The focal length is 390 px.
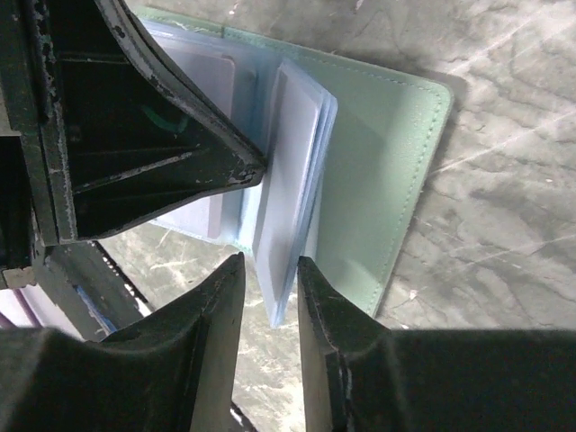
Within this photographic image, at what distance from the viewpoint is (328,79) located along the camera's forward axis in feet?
0.492

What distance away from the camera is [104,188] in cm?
13.2

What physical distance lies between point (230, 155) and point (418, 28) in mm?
79

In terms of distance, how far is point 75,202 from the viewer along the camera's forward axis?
0.126m

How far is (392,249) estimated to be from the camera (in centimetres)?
15.8

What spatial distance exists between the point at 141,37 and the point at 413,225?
113 millimetres

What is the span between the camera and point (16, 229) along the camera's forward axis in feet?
0.348

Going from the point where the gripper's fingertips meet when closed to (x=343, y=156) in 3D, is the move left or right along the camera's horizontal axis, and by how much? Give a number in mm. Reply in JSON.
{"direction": "right", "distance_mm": 29}

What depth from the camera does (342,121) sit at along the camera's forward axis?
0.152 metres

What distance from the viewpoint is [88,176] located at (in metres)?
0.118

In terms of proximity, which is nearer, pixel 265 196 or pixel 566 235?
pixel 566 235

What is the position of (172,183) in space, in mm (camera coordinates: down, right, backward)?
(-12, -43, -146)

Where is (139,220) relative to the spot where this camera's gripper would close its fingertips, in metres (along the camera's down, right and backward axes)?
(-0.017, -0.046, 0.009)

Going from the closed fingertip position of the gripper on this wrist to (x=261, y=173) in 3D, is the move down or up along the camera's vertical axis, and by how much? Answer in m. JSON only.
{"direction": "up", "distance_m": 0.036}

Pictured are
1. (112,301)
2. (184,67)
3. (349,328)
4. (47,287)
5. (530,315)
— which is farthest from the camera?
(47,287)

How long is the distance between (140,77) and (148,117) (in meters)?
0.013

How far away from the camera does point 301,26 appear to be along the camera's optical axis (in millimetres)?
149

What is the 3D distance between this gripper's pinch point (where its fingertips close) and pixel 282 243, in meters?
0.009

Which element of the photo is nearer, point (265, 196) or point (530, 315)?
point (530, 315)

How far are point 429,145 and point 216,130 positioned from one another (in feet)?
0.245

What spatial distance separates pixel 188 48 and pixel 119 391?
0.147 meters

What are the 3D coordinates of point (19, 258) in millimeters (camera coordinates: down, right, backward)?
(11, -72, -103)

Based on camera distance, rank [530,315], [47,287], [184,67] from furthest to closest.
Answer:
[47,287] → [184,67] → [530,315]

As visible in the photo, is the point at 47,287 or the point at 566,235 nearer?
the point at 566,235

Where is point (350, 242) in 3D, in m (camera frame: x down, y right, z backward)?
(0.011, 0.027, -0.169)

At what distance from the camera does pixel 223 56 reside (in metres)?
0.155

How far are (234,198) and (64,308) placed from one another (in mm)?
278
